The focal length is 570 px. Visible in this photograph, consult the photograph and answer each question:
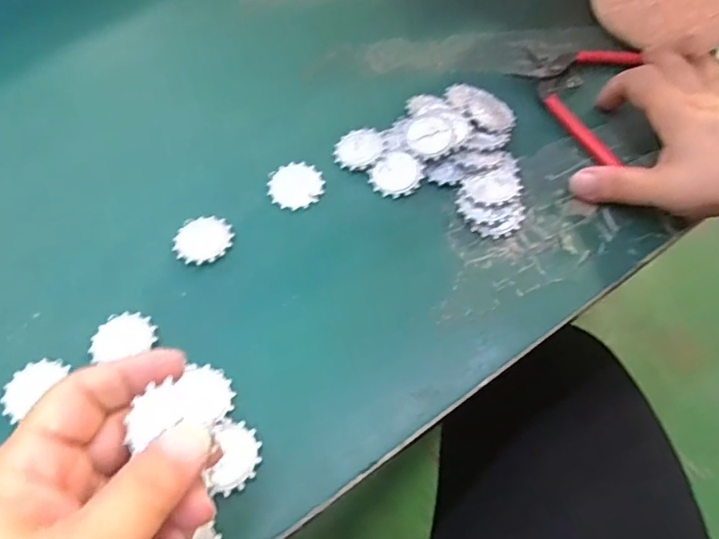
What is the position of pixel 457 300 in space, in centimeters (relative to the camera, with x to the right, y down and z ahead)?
(5.5, 1.7, 32.3)

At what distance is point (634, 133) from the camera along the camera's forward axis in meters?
0.382

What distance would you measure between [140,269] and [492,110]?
0.245 metres

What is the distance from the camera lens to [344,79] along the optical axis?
407 mm

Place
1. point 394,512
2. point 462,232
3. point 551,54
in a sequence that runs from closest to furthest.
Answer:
point 462,232 < point 551,54 < point 394,512

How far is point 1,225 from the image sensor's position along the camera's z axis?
1.135 ft

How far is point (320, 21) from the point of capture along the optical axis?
44.0 cm

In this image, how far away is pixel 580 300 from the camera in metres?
0.326

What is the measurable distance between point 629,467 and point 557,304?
0.235m

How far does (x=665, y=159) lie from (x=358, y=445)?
0.241 meters

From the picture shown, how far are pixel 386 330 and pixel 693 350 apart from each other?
1.008m

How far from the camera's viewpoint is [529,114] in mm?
392

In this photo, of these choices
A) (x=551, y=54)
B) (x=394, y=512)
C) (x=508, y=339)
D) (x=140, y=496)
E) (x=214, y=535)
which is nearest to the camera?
(x=140, y=496)

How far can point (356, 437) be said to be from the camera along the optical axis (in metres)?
0.286

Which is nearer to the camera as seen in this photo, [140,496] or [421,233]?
[140,496]

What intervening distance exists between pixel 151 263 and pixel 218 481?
13.2 centimetres

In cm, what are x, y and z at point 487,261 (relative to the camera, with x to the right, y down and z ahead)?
(7.4, -0.4, 33.7)

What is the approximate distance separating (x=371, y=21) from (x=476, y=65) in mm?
89

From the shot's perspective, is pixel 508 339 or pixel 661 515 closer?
pixel 508 339

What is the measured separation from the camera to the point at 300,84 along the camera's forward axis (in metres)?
0.406

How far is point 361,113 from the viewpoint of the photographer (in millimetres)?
391

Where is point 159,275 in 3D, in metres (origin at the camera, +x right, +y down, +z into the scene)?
(-0.115, 0.003, 0.323)

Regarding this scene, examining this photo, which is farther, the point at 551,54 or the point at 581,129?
the point at 551,54
